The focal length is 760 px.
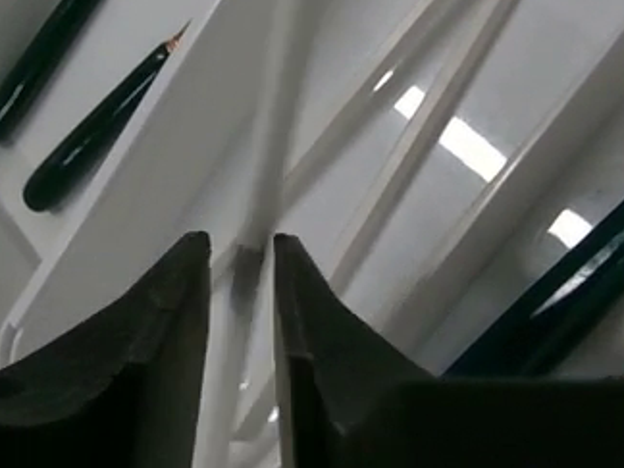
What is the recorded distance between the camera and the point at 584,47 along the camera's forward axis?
17.1 cm

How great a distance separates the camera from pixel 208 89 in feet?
0.637

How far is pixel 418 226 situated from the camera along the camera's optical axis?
0.192 metres

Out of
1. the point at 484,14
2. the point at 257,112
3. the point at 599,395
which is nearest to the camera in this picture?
the point at 599,395

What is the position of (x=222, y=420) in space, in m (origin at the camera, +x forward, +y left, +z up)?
(0.221, 0.026, -0.053)

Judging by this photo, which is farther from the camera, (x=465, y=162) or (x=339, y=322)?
(x=465, y=162)

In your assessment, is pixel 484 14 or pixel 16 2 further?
pixel 16 2

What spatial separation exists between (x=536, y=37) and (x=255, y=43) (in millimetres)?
70

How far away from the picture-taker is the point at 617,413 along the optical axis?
0.035m

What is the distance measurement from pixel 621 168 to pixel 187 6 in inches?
5.55

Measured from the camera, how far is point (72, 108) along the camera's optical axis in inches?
10.40

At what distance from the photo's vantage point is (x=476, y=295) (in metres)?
0.179

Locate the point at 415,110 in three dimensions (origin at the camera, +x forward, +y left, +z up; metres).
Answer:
(0.192, -0.026, 0.032)

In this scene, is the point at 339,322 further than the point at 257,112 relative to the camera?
No

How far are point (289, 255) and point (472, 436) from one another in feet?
0.314

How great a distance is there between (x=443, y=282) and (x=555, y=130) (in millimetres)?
44

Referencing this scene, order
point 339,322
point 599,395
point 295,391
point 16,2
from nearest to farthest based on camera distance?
point 599,395 → point 295,391 → point 339,322 → point 16,2

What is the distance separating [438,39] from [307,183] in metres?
0.052

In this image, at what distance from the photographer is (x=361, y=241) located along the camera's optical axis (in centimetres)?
20.0

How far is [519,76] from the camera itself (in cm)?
17.9

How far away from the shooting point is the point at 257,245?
0.709 feet

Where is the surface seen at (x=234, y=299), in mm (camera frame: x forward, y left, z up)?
(220, 23, -18)

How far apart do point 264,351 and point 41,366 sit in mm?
135
